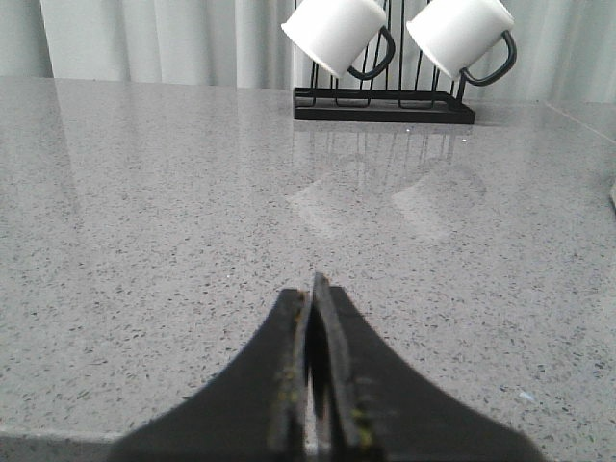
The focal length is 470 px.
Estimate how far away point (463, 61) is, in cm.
53.9
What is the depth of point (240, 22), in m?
0.692
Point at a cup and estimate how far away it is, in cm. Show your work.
Pixel: (454, 31)
Edges: (416, 42), (514, 42)
Apparent size = 514 − 416 = 98 px
Physical size ≈ 10.5 cm
Depth = focal length × physical size ÷ apparent size = 470 × 10.5 ÷ 98 = 50.4 cm
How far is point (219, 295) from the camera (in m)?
0.253
